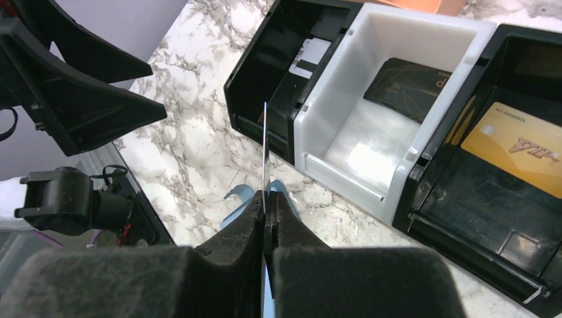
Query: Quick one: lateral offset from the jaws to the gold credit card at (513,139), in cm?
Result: Right 21.9 cm.
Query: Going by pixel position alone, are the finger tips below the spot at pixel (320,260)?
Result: No.
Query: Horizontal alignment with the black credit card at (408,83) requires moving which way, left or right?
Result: Right.
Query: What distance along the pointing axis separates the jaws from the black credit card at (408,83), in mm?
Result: 186 mm.
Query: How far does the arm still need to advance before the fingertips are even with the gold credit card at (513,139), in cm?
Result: 9.7 cm.
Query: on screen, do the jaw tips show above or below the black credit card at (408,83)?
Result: Below.
